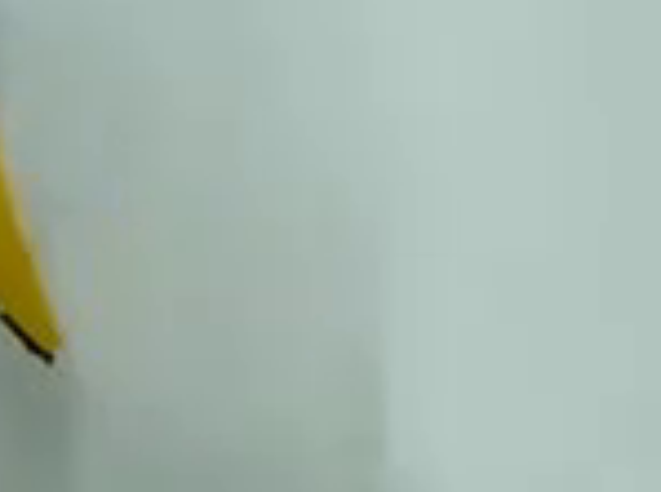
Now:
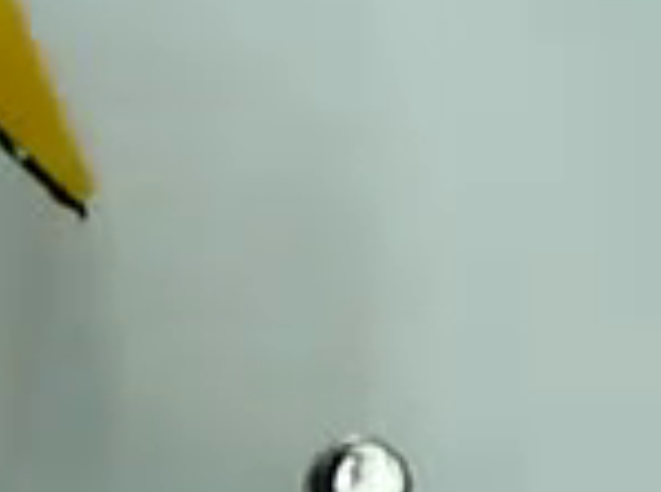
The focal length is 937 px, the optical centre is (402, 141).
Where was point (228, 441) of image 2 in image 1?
[204, 491]
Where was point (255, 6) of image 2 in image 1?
[268, 75]
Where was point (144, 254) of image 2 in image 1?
[143, 311]
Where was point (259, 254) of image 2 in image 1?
[248, 323]
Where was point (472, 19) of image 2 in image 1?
[473, 110]
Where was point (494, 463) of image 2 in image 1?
out of view
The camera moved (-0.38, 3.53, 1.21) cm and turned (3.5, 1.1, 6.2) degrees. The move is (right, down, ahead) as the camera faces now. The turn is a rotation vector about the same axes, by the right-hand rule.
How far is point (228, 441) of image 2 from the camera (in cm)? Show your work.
Match in image 1: (204, 491)
Lens distortion: too large to triangulate
Estimated depth ≈ 18.2 cm
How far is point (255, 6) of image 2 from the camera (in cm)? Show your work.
Match in image 1: (268, 75)
Lens distortion: small
Corrected for the turn = (268, 75) rotated by (-3.5, -1.1, -6.2) degrees = (247, 148)
Parallax in y = 148 − 6 = 142 px
Pixels from centre = 148 − 141 = 7 px
Depth = (focal length × move down − pixels from centre × move ahead) / parallax = (937 × 3.53 − 7 × 1.21) / 142 = (3307.61 − 8.47) / 142 = 3299.14 / 142 = 23.2 cm
